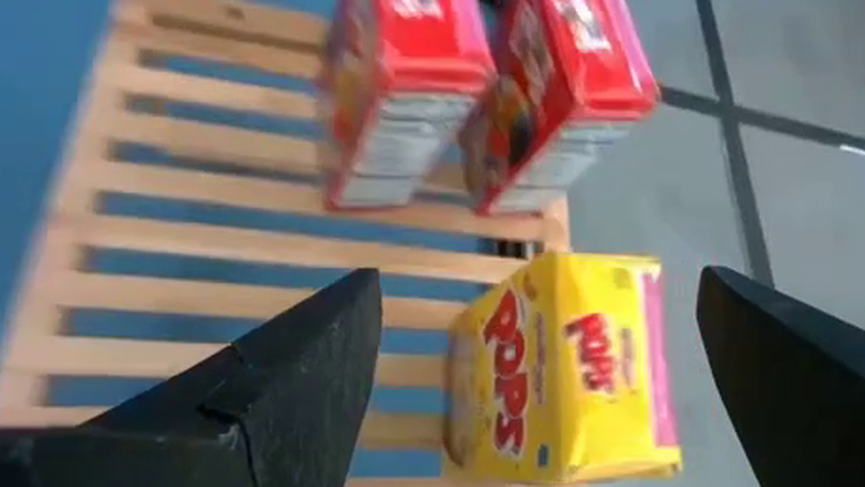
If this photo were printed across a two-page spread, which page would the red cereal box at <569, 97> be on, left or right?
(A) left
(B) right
B
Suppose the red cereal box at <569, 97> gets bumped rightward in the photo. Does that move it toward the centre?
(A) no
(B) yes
A
